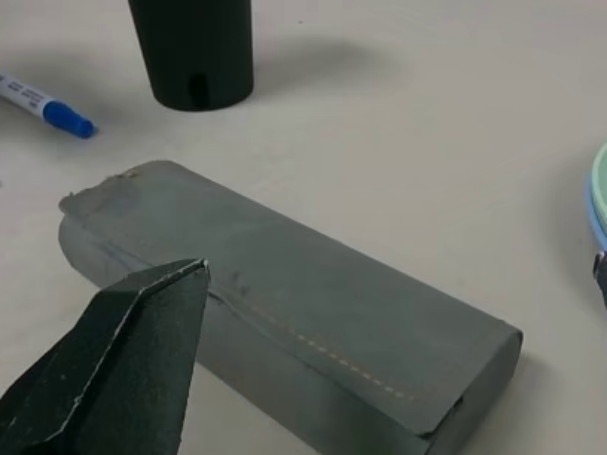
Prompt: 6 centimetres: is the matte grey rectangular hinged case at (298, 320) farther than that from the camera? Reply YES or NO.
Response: YES

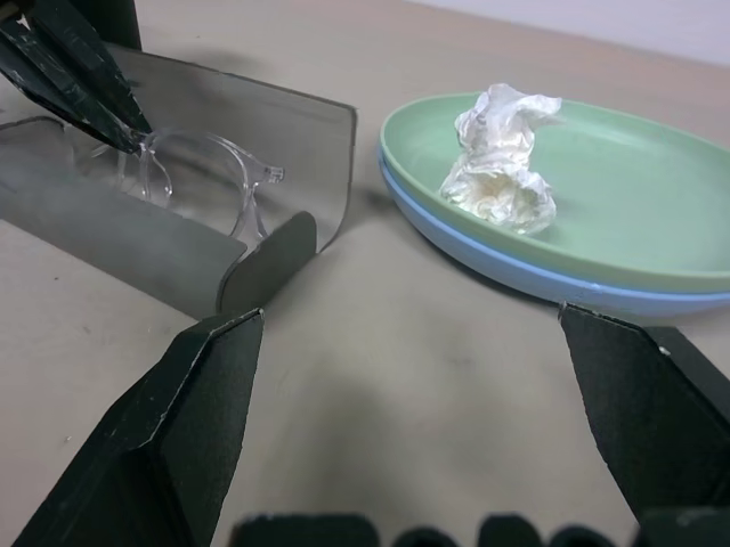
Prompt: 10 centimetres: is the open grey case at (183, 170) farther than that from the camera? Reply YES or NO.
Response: YES

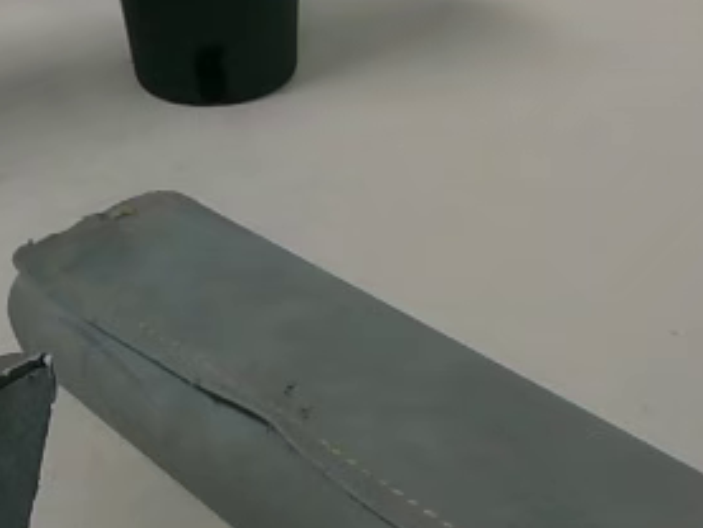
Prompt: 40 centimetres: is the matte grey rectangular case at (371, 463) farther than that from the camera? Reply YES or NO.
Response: NO

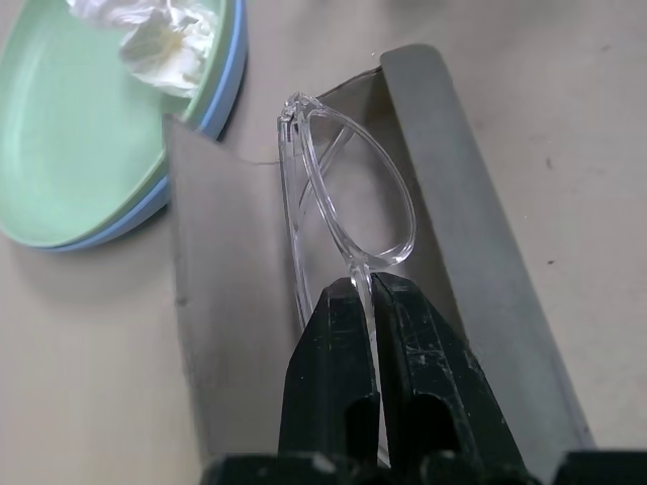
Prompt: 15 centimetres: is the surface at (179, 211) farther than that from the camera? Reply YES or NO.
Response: NO

